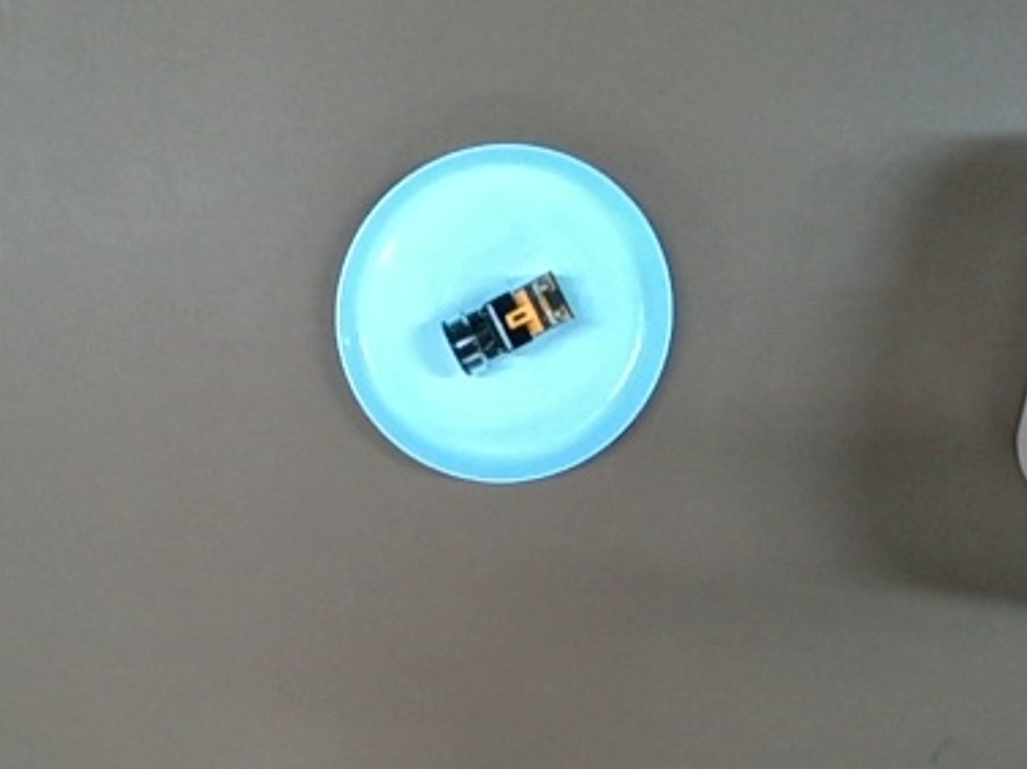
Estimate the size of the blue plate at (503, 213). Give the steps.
Actual size ≈ 18.6 cm
Opposite edges: (505, 145), (505, 482)
Apparent size = 482 - 145 = 337 px
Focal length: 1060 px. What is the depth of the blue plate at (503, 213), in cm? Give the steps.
Depth = focal length × actual size / apparent size = 1060 × 18.6 / 337 = 58.5 cm
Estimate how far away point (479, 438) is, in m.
0.61
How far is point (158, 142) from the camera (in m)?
0.60
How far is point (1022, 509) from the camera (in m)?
0.60
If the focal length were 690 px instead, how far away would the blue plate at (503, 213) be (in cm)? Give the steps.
Depth = focal length × actual size / apparent size = 690 × 18.6 / 337 = 38.1 cm
